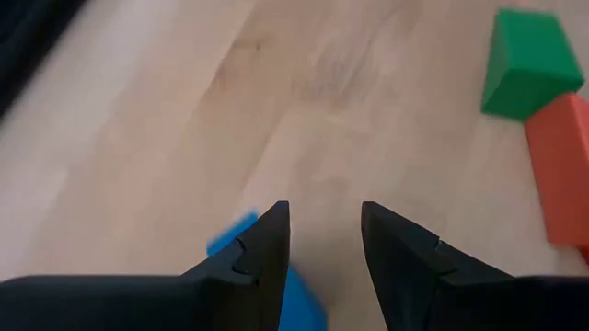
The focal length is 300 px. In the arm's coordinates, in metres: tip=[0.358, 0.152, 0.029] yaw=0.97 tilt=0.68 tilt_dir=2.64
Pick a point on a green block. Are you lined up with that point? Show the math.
Green block: pixel (527, 61)
Spot straight below the gripper: (324, 231)
Gap right in the image ≈ 0.091 m
Gap up in the image ≈ 0.069 m
Image right, in the arm's axes = (cos(yaw), sin(yaw)) = (cos(0.97), sin(0.97)) = (0.565, 0.825)
Image up, in the arm's axes = (-sin(yaw), cos(yaw)) = (-0.825, 0.565)
Move = gap right × image right + gap up × image up = 0.091 × (0.565, 0.825) + 0.069 × (-0.825, 0.565) = (-0.006, 0.114) m
Target = tip + move = (0.358, 0.152) + (-0.006, 0.114) = (0.352, 0.266) m
Distance to move = √((-0.006)² + 0.114²) = 0.114 m
Lined up (within 0.02 m)? 0.114 ≥ 0.02, so no
